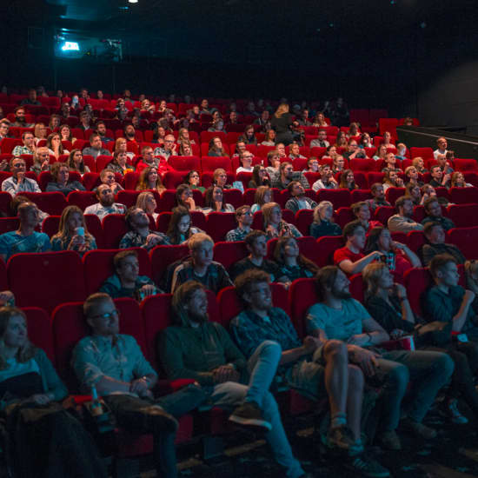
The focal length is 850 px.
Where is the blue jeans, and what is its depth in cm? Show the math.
Position in the image: (419, 377)
Endpoints: (382, 428), (437, 352)
Apparent size = √((437 - 382)² + (428 - 352)²) = 94 px
Real size ≈ 52.8 cm
Depth = focal length · real size / apparent size = 850 · 52.8 / 94 = 477.4 cm
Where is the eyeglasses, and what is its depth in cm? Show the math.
Position in the image: (107, 315)
Endpoints: (89, 317), (119, 313)
Apparent size = √((119 - 89)² + (317 - 313)²) = 30 px
Real size ≈ 15.6 cm
Depth = focal length · real size / apparent size = 850 · 15.6 / 30 = 442.0 cm
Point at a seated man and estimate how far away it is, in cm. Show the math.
Position in the image: (378, 361)
Endpoints: (317, 275), (435, 434)
Apparent size = √((435 - 317)² + (434 - 275)²) = 198 px
Real size ≈ 112.4 cm
Depth = focal length · real size / apparent size = 850 · 112.4 / 198 = 482.5 cm
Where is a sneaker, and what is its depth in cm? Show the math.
Position in the image: (250, 416)
Endpoints: (235, 409), (271, 427)
Apparent size = √((271 - 235)² + (427 - 409)²) = 40 px
Real size ≈ 20.1 cm
Depth = focal length · real size / apparent size = 850 · 20.1 / 40 = 427.1 cm
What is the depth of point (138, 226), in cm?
609.8
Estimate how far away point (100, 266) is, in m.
5.32
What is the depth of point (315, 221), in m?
6.99
